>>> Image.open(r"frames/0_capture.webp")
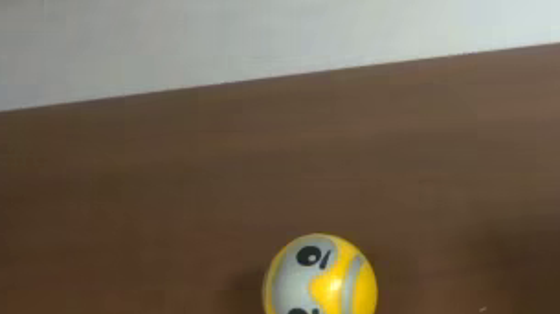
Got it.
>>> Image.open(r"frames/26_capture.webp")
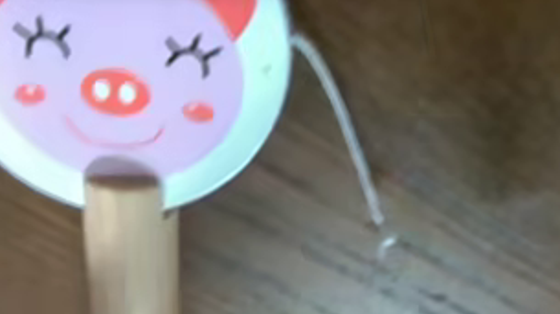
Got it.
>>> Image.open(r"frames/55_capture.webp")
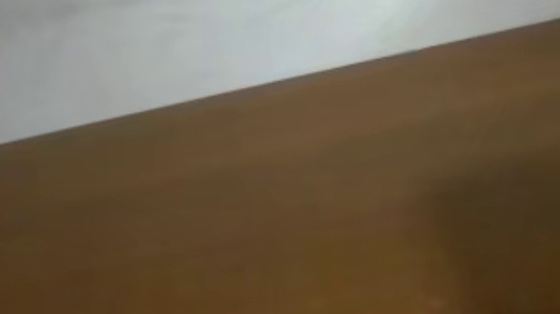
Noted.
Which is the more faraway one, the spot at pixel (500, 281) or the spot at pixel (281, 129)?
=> the spot at pixel (281, 129)
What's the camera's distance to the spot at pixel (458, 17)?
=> 62.3 centimetres
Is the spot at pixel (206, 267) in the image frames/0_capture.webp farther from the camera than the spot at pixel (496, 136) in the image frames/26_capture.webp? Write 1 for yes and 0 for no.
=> 1
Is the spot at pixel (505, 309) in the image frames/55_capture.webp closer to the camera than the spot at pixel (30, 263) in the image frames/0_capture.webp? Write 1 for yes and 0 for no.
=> 1
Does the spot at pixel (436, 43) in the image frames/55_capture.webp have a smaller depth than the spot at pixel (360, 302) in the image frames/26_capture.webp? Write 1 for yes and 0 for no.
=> 0
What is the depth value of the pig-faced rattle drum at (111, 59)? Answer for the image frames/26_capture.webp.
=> 8.4 centimetres
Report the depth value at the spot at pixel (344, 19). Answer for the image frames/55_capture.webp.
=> 61.6 centimetres
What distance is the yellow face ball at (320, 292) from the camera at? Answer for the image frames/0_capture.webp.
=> 27.9 centimetres
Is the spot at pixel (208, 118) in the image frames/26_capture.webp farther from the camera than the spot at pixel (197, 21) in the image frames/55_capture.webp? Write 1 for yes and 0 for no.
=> 0
